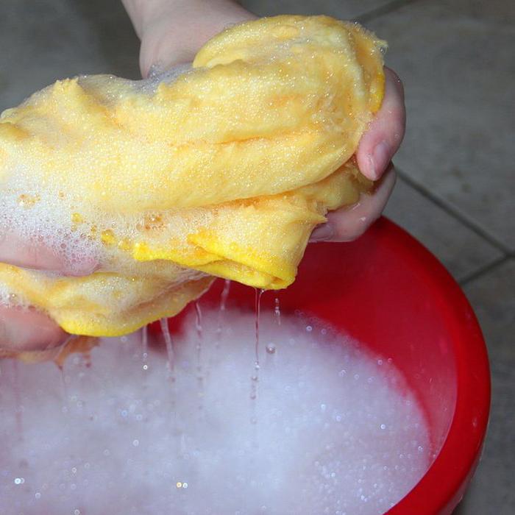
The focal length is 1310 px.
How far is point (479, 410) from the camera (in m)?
0.869
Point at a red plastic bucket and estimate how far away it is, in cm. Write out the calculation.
Location: (406, 335)
Endpoints: (335, 244), (479, 454)
Apparent size = sqrt((479 - 335)**2 + (454 - 244)**2) = 255 px
Actual size ~ 19.0 cm
Distance from the camera = focal length * actual size / apparent size = 1310 * 19.0 / 255 = 97.6 cm
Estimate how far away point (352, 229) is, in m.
0.906
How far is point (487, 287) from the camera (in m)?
1.331
